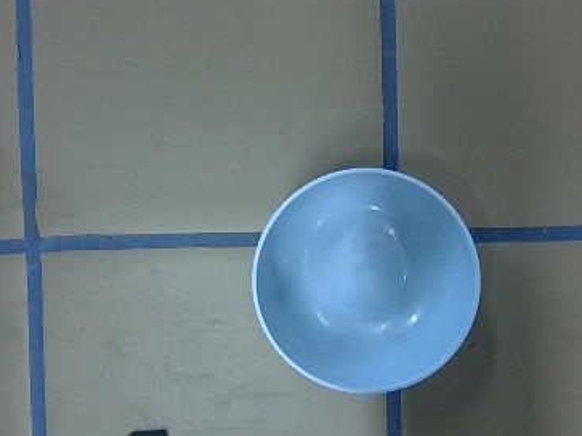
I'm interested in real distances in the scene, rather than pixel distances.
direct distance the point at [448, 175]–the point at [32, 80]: 28 cm
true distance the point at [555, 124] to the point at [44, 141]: 34 cm
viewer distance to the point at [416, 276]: 49 cm
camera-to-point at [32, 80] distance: 50 cm
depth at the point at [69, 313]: 51 cm
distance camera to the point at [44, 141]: 50 cm
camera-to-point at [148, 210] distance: 50 cm
